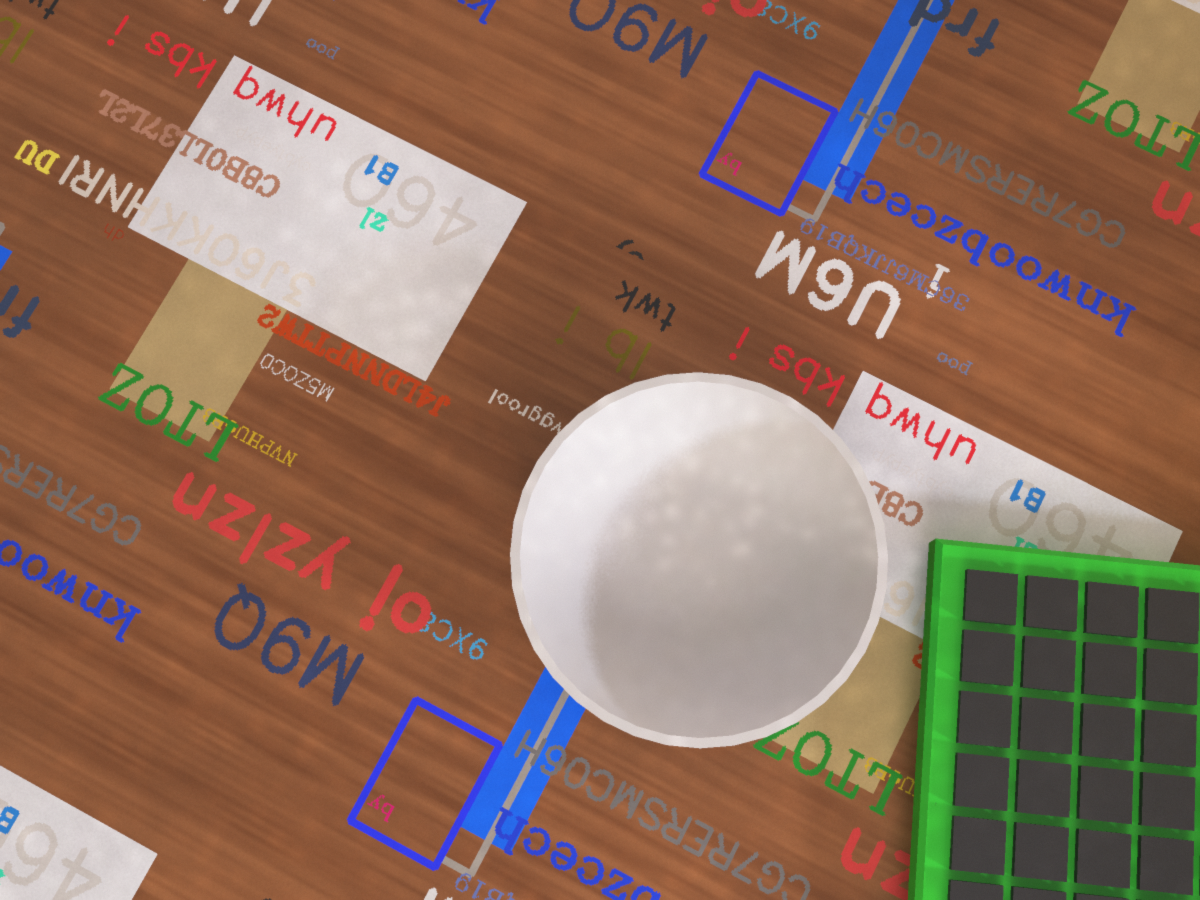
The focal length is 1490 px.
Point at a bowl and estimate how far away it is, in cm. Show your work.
Location: (699, 560)
Opposite edges: (565, 426), (831, 693)
Span in the image = √((831 - 565)² + (693 - 426)²) = 377 px
True span ≈ 11.5 cm
Distance = focal length × true span / span in the image = 1490 × 11.5 / 377 = 45.5 cm
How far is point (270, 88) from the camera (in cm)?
52.0
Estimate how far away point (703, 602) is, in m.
0.48
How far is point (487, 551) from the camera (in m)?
0.49
